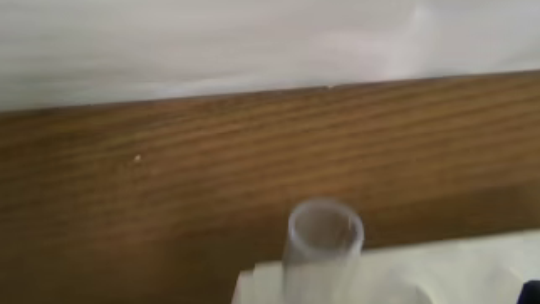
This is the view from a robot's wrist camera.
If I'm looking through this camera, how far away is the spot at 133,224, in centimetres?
25.6 cm.
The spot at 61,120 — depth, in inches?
11.2 in.
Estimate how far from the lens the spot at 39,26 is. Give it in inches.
9.6 in.
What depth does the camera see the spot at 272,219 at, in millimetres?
268 mm.
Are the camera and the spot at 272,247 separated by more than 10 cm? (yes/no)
Yes.
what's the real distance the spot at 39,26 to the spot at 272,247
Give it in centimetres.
15.1 cm.
